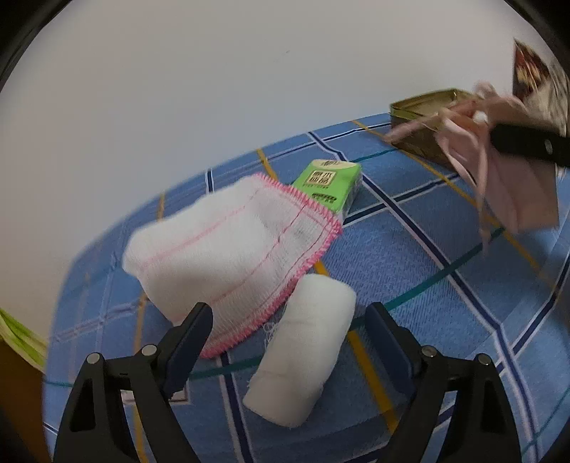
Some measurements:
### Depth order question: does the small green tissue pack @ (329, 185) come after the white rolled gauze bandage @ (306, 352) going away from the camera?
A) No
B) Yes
B) Yes

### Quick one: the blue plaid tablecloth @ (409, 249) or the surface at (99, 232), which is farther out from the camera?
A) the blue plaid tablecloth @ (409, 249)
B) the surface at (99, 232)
B) the surface at (99, 232)

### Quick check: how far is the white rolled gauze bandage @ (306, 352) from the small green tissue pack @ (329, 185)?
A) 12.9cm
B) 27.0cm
A) 12.9cm

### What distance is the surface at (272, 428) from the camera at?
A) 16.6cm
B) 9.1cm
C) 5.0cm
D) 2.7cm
B) 9.1cm

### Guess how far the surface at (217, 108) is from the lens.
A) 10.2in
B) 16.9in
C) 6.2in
A) 10.2in

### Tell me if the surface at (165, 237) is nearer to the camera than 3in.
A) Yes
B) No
B) No

